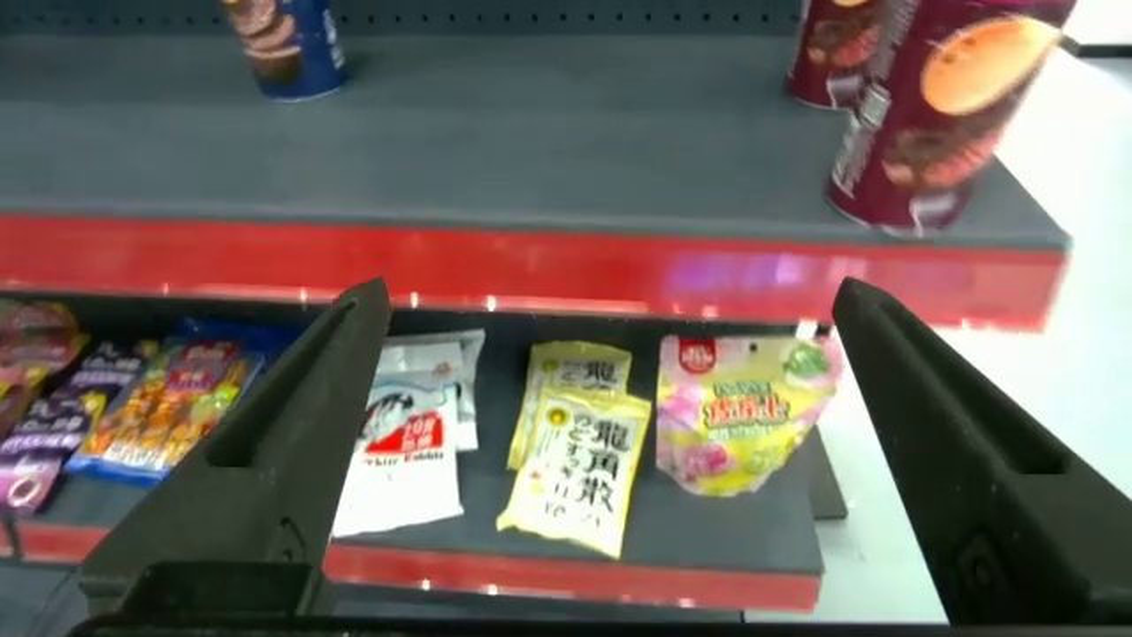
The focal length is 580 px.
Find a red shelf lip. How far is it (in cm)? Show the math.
Position in the image: (681, 276)
Endpoints: (530, 310), (533, 232)
Span in the image = sqrt((533 - 530)^2 + (310 - 232)^2) = 78 px
Physical span: about 4.1 cm
Distance from the camera = focal length * physical span / span in the image = 580 * 4.1 / 78 = 30.5 cm
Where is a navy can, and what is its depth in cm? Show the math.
Position in the image: (285, 27)
Endpoints: (248, 55), (335, 30)
Span in the image = sqrt((335 - 248)^2 + (55 - 30)^2) = 91 px
Physical span: about 6.2 cm
Distance from the camera = focal length * physical span / span in the image = 580 * 6.2 / 91 = 39.5 cm
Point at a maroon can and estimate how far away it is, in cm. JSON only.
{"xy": [964, 50], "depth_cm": 23.1}
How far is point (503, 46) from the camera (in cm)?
50.4
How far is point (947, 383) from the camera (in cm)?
9.6
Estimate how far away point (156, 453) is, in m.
0.663
